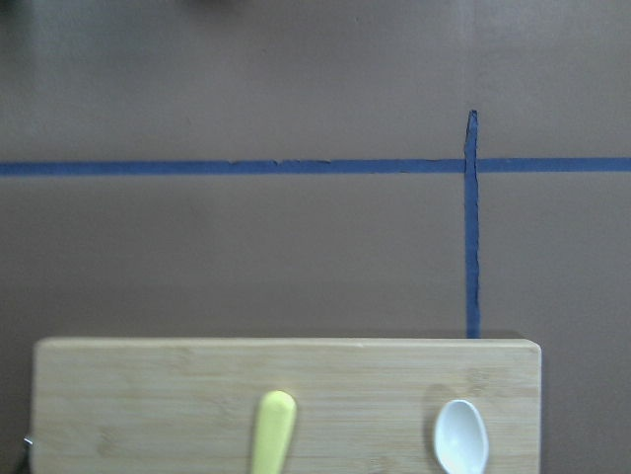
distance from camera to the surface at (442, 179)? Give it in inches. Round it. 13
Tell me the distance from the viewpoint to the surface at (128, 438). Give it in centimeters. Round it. 29
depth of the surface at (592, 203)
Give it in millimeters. 322
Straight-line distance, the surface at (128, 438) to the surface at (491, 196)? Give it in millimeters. 291
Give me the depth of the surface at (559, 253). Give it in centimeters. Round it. 32
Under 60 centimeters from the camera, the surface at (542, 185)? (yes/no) yes
